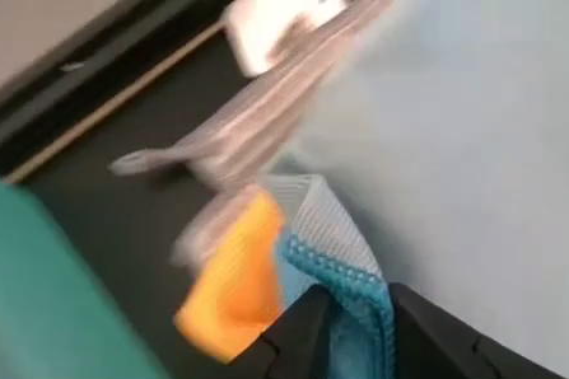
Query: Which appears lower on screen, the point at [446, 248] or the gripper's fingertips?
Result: the gripper's fingertips
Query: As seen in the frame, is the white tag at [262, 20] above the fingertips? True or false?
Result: true
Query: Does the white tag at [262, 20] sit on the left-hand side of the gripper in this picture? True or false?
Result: true
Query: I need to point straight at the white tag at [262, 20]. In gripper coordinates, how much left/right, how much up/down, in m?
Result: 0.037 meters to the left; 0.082 meters up
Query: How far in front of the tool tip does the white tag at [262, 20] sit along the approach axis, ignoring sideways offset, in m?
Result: 0.106 meters
